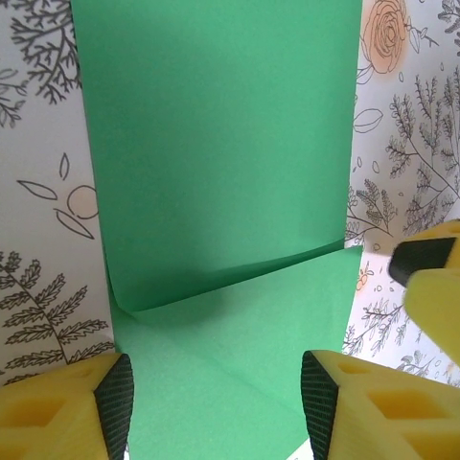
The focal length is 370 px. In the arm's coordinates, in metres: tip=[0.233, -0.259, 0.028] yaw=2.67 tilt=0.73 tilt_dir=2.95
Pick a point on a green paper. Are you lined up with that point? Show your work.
Green paper: at (219, 100)
Spot straight below the gripper: (182, 343)
Offset right in the picture ≈ 0.013 m
Offset up in the picture ≈ 0.065 m
Picture right, in the arm's axes = (cos(yaw), sin(yaw)) = (cos(2.67), sin(2.67)) = (-0.891, 0.454)
Picture up, in the arm's axes = (-sin(yaw), cos(yaw)) = (-0.454, -0.891)
Move = offset right * picture right + offset up * picture up = 0.013 * (-0.891, 0.454) + 0.065 * (-0.454, -0.891) = (-0.041, -0.052) m
Target = tip + move = (0.233, -0.259) + (-0.041, -0.052) = (0.192, -0.311) m
Length of the move = sqrt((-0.041)^2 + (-0.052)^2) = 0.066 m
Lined up (within 0.02 m)? 0.066 >= 0.02, so no
